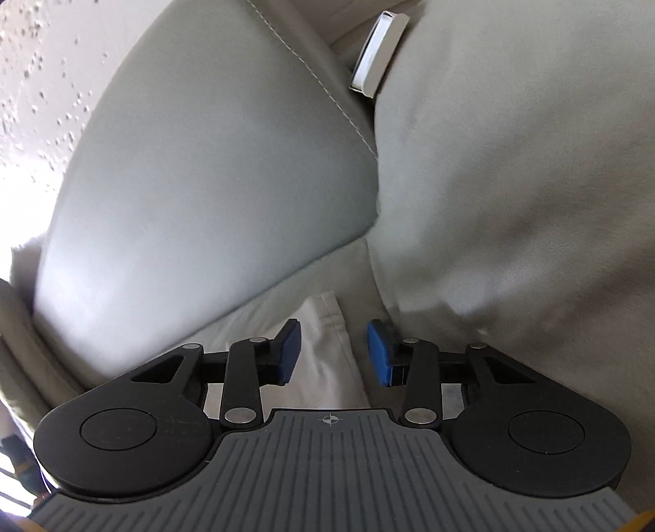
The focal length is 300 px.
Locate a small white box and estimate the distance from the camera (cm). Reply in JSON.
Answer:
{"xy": [377, 53], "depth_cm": 14.3}

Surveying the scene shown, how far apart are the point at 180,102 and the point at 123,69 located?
77mm

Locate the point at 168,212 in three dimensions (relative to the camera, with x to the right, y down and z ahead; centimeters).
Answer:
(-13.9, -4.1, 22.5)

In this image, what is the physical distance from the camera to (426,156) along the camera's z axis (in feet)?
0.388

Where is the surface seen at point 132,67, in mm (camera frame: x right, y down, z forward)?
(-161, -155, 164)

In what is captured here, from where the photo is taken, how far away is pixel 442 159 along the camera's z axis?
0.354 feet

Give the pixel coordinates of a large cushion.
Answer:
[532, 184]

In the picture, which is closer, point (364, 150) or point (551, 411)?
point (551, 411)

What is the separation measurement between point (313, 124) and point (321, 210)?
57 mm

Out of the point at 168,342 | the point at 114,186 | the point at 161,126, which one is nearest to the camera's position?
the point at 161,126

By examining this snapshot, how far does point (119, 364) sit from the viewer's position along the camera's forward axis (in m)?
0.409

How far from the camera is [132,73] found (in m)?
0.167

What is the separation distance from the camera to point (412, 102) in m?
0.126

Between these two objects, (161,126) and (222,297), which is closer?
(161,126)

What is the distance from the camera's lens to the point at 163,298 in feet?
0.927

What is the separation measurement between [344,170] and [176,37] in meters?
0.161

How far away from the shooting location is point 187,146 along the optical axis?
7.57 inches

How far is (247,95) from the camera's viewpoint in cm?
16.8

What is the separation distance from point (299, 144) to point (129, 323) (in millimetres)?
329
